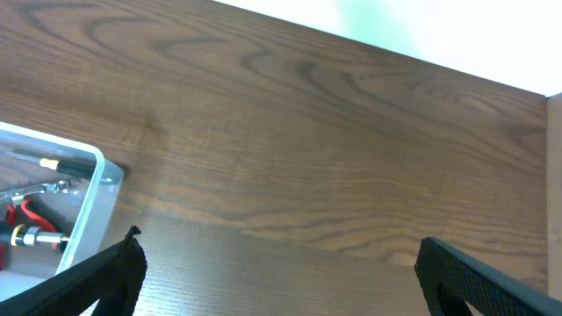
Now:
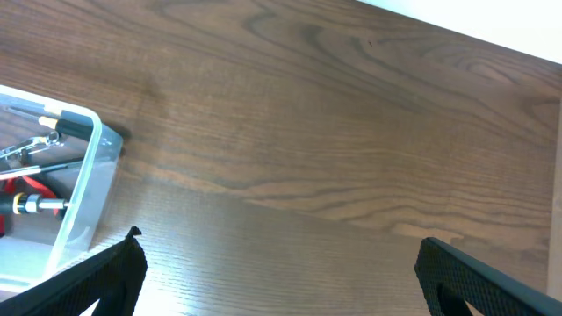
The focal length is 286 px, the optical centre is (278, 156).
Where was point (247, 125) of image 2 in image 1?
[244, 158]
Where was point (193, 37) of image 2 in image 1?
[194, 74]
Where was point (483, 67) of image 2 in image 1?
[470, 98]
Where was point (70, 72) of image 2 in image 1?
[76, 108]
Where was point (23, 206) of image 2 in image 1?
[21, 238]
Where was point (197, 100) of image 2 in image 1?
[196, 134]
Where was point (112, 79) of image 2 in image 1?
[116, 114]
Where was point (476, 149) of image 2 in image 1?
[468, 178]
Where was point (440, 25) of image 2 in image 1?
[427, 60]
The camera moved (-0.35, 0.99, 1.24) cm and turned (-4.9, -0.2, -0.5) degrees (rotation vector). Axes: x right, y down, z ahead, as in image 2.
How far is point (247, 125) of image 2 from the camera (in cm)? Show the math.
Same point in image 1: (244, 158)
Lens distortion: small
With the camera's turn undone = (244, 158) rotated by (4.9, 0.2, 0.5) degrees = (245, 133)
Parallax in y = 133 − 125 = 8 px, too small to triangulate
Depth by eye ≈ 41.5 cm
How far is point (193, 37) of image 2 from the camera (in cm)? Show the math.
Same point in image 1: (194, 74)
Lens distortion: small
With the camera's turn undone = (194, 74) rotated by (4.9, 0.2, 0.5) degrees = (194, 46)
Parallax in y = 46 − 37 = 9 px, too small to triangulate
Depth by eye ≈ 41.9 cm
